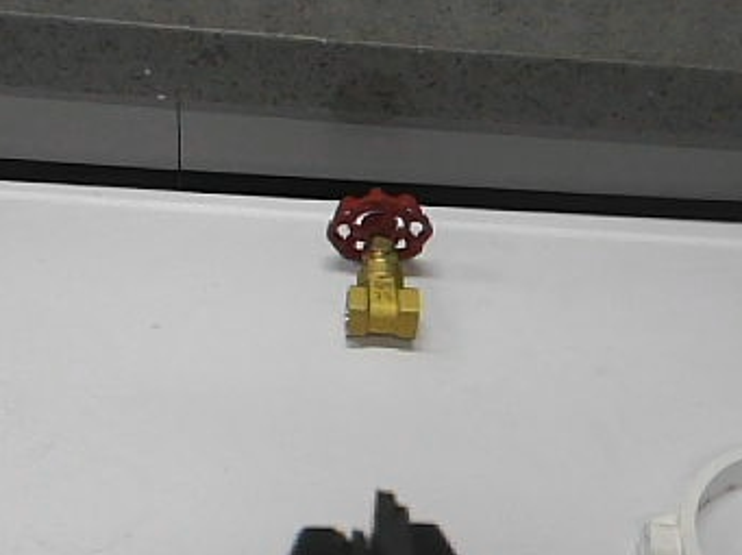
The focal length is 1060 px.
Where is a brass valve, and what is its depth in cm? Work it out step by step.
Pixel: (379, 229)
Opposite edges: (375, 335), (381, 191)
Size in the image = √((381 - 375)² + (335 - 191)²) = 144 px
True size ≈ 7.2 cm
Distance from the camera = focal length · true size / size in the image = 1060 · 7.2 / 144 = 53.0 cm
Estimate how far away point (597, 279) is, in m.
0.563
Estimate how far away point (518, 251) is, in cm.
57.7
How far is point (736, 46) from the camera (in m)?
0.565
